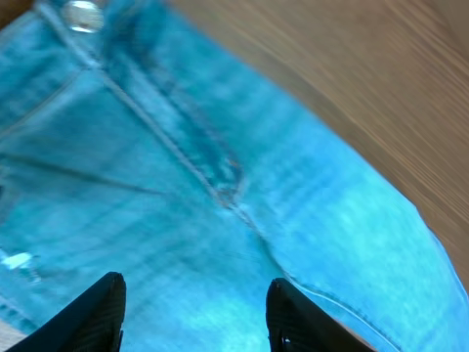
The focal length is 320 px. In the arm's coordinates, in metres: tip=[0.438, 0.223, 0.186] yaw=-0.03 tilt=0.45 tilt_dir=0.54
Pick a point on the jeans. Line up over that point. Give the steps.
Jeans: at (105, 152)
Spot straight below the gripper: (113, 173)
Offset right in the picture ≈ -0.006 m
Offset up in the picture ≈ 0.018 m
Picture right, in the arm's axes = (cos(yaw), sin(yaw)) = (cos(-0.03), sin(-0.03)) = (1.000, -0.030)
Picture up, in the arm's axes = (-sin(yaw), cos(yaw)) = (0.030, 1.000)
Move = offset right * picture right + offset up * picture up = -0.006 * (1.000, -0.030) + 0.018 * (0.030, 1.000) = (-0.005, 0.018) m
New position = tip + move = (0.438, 0.223) + (-0.005, 0.018) = (0.433, 0.241) m
Length of the move = sqrt((-0.005)^2 + 0.018^2) = 0.019 m
Lined up to begin with (within 0.02 m)? 0.019 < 0.02, so yes
